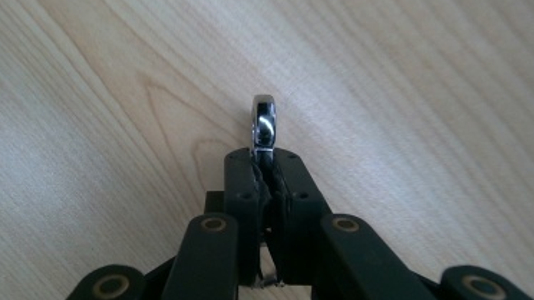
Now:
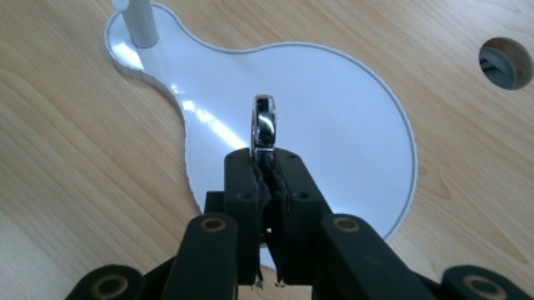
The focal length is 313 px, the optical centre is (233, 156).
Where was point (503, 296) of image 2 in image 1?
on the gripper
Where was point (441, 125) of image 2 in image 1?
out of view
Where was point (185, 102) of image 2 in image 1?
out of view
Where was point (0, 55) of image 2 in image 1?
out of view
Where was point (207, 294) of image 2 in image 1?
on the gripper
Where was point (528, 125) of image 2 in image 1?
out of view
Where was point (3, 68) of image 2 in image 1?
out of view
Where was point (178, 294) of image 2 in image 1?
on the gripper
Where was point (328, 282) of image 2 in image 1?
on the gripper
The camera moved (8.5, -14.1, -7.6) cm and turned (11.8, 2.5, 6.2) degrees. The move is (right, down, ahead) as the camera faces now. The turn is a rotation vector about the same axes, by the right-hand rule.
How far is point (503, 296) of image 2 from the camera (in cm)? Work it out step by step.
Match in image 1: it moves with the camera, so can't triangulate
Estimated depth ≈ 5.3 cm
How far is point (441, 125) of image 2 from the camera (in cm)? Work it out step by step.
Match in image 1: out of view, so can't triangulate
Estimated depth ≈ 25.1 cm
